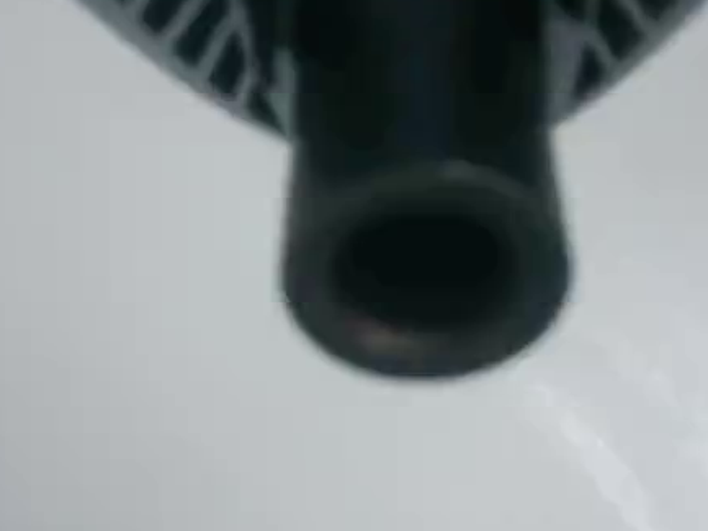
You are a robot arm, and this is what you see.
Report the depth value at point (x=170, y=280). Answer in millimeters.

Approx. 233 mm.

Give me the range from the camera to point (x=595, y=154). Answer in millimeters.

Approx. 229 mm.

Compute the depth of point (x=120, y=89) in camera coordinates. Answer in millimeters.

Approx. 216 mm.

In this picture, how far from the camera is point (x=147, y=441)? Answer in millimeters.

Approx. 247 mm.

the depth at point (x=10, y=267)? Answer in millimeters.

Approx. 229 mm.

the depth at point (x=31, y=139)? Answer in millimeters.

Approx. 218 mm.

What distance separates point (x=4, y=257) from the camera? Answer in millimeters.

Approx. 228 mm.

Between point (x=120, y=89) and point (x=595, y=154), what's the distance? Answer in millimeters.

Approx. 145 mm.

